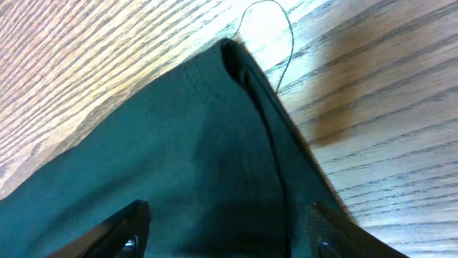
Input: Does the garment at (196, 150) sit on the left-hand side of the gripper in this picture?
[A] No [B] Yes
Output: B
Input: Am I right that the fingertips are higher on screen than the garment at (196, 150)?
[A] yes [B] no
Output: B
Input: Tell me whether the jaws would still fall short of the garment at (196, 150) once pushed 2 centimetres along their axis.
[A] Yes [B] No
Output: A
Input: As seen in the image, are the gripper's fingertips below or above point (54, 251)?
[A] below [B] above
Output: B
